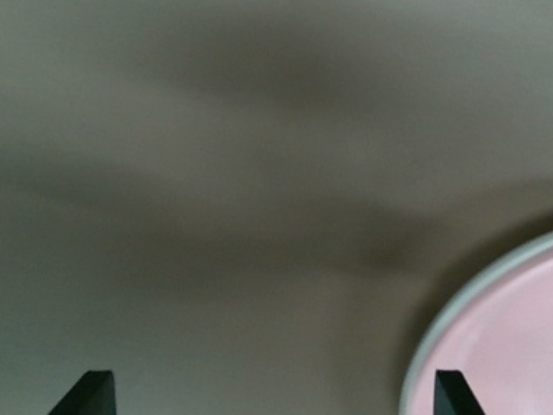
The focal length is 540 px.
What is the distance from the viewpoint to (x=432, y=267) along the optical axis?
256 mm

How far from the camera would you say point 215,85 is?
21.6 centimetres

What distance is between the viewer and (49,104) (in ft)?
0.72

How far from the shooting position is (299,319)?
0.27 m

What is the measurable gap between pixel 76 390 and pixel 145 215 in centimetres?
11.0

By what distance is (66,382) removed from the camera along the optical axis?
28.5 cm

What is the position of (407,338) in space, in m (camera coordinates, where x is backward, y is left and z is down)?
(-0.275, -0.067, 0.067)

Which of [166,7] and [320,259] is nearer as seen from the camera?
[166,7]

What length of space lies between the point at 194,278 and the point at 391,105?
120 millimetres

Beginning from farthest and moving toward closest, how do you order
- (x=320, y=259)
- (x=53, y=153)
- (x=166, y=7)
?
(x=320, y=259) → (x=53, y=153) → (x=166, y=7)

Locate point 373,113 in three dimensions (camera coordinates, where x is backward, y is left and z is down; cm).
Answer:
(-22.1, -4.0, -3.9)

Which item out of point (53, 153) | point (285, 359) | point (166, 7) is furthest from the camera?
point (285, 359)

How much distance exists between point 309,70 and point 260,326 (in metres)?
0.13

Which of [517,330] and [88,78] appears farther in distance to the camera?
[517,330]

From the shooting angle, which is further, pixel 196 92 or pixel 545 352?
pixel 545 352

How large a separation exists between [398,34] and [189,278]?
0.471 feet

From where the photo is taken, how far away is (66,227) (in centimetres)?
24.5

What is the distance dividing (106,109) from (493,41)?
0.518ft

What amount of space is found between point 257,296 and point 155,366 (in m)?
0.07

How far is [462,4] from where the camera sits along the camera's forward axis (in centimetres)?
20.1

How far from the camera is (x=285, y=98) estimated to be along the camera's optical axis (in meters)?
0.22

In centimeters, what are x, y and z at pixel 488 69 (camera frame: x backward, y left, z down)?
(-21.3, -8.6, -5.6)

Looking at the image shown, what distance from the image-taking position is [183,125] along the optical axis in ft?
0.73
